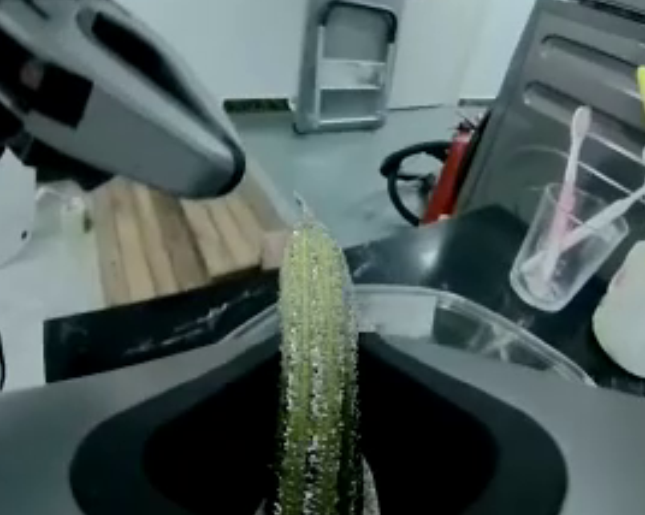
Query: Point <126, 131> is how far from the camera, in meters?
Result: 0.107 m
Query: From the camera, how far is point <533, 205>, in meters?
Result: 0.658 m
Query: Which is the more distant of point <97, 25> and point <193, 10>?
Result: Point <193, 10>
Query: Need depth of point <102, 70> from the camera. Answer in meters.
Result: 0.096 m
Query: Would you say point <321, 58> is behind point <451, 148>, depth-wise, from the camera's view?
Result: Yes
